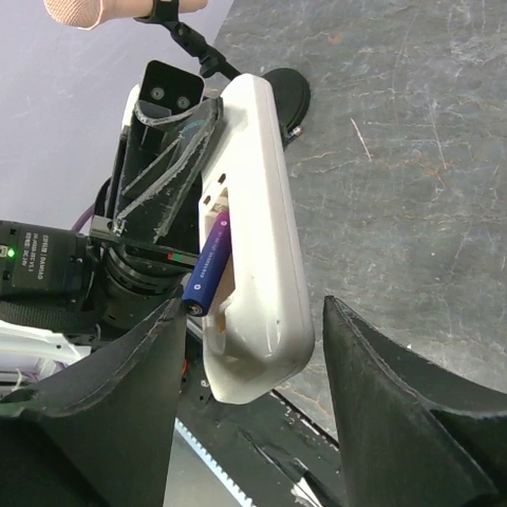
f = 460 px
Q: Left or right of the gripper: the purple-blue battery? Use a full sentence.
A: For alignment with the purple-blue battery, the direction of travel is left.
Q: Along the viewing direction, how far away is the purple-blue battery? (Unit: cm) Round it. Use a full sentence.
A: Along the camera's viewing axis, the purple-blue battery is 16 centimetres out.
